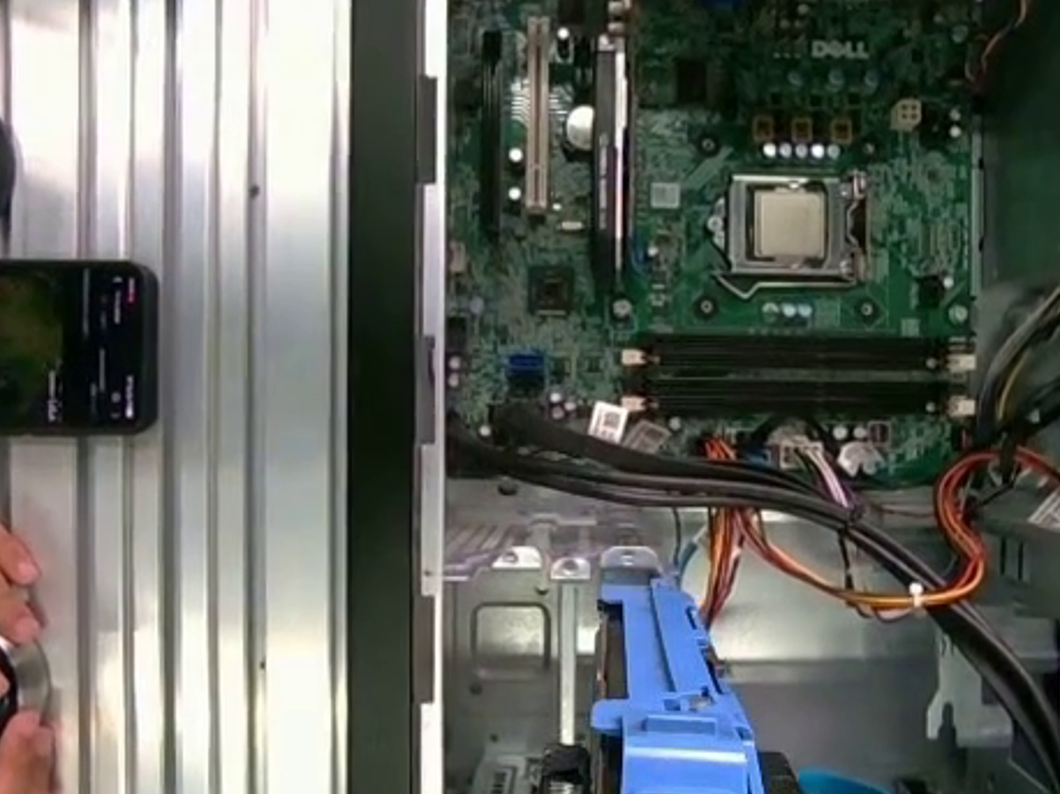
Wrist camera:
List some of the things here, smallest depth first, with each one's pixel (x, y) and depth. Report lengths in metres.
black memory slot: [491, 158], 0.413 m
black memory slot: [686, 350], 0.414 m
black memory slot: [686, 394], 0.415 m

